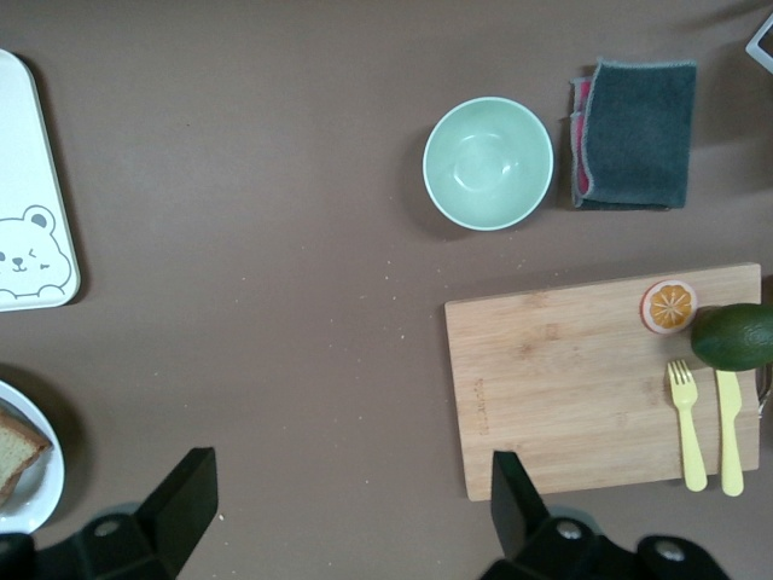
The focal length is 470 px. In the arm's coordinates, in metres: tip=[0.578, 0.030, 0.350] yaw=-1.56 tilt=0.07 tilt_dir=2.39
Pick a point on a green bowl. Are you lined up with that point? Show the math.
Green bowl: at (489, 150)
Spot straight below the gripper: (391, 293)
Error right in the image ≈ 0.102 m
Error up in the image ≈ 0.146 m
Image right, in the arm's axes = (cos(yaw), sin(yaw)) = (cos(-1.56), sin(-1.56)) = (0.011, -1.000)
Image up, in the arm's axes = (-sin(yaw), cos(yaw)) = (1.000, 0.011)
Move = error right × image right + error up × image up = 0.102 × (0.011, -1.000) + 0.146 × (1.000, 0.011) = (0.147, -0.100) m
New position = tip + move = (0.578, 0.030) + (0.147, -0.100) = (0.725, -0.070) m
Length of the move = √(0.147² + (-0.100)²) = 0.178 m
Lined up (within 0.02 m)? 0.178 ≥ 0.02, so no
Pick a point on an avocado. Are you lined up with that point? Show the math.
Avocado: at (731, 337)
Spot straight below the gripper: (391, 293)
Error right in the image ≈ 0.325 m
Error up in the image ≈ -0.035 m
Image right, in the arm's axes = (cos(yaw), sin(yaw)) = (cos(-1.56), sin(-1.56)) = (0.011, -1.000)
Image up, in the arm's axes = (-sin(yaw), cos(yaw)) = (1.000, 0.011)
Move = error right × image right + error up × image up = 0.325 × (0.011, -1.000) + (-0.035) × (1.000, 0.011) = (-0.031, -0.325) m
New position = tip + move = (0.578, 0.030) + (-0.031, -0.325) = (0.547, -0.295) m
Length of the move = √((-0.031)² + (-0.325)²) = 0.326 m
Lined up (within 0.02 m)? 0.326 ≥ 0.02, so no
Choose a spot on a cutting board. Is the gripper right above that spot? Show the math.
Cutting board: at (559, 369)
Spot straight below the gripper: (391, 293)
Error right in the image ≈ 0.183 m
Error up in the image ≈ -0.084 m
Image right, in the arm's axes = (cos(yaw), sin(yaw)) = (cos(-1.56), sin(-1.56)) = (0.011, -1.000)
Image up, in the arm's axes = (-sin(yaw), cos(yaw)) = (1.000, 0.011)
Move = error right × image right + error up × image up = 0.183 × (0.011, -1.000) + (-0.084) × (1.000, 0.011) = (-0.082, -0.184) m
New position = tip + move = (0.578, 0.030) + (-0.082, -0.184) = (0.496, -0.154) m
Length of the move = √((-0.082)² + (-0.184)²) = 0.201 m
Lined up (within 0.02 m)? 0.201 ≥ 0.02, so no
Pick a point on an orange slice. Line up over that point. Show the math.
Orange slice: at (669, 302)
Spot straight below the gripper: (391, 293)
Error right in the image ≈ 0.292 m
Error up in the image ≈ -0.010 m
Image right, in the arm's axes = (cos(yaw), sin(yaw)) = (cos(-1.56), sin(-1.56)) = (0.011, -1.000)
Image up, in the arm's axes = (-sin(yaw), cos(yaw)) = (1.000, 0.011)
Move = error right × image right + error up × image up = 0.292 × (0.011, -1.000) + (-0.010) × (1.000, 0.011) = (-0.007, -0.292) m
New position = tip + move = (0.578, 0.030) + (-0.007, -0.292) = (0.571, -0.262) m
Length of the move = √((-0.007)² + (-0.292)²) = 0.292 m
Lined up before the move (within 0.02 m)? 0.292 ≥ 0.02, so no
